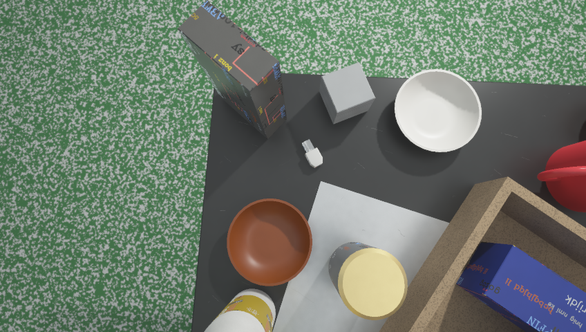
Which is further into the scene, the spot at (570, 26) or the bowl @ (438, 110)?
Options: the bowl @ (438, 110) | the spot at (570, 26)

the spot at (570, 26)

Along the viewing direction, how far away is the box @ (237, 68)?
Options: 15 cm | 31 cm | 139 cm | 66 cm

31 cm

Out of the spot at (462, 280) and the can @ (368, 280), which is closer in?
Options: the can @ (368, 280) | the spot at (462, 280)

the can @ (368, 280)

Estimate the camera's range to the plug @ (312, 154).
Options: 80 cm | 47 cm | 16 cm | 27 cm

47 cm

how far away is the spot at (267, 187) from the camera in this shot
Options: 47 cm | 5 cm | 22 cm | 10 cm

47 cm

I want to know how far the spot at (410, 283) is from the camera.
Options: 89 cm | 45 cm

45 cm

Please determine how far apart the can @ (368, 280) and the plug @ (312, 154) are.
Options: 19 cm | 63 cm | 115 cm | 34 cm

19 cm

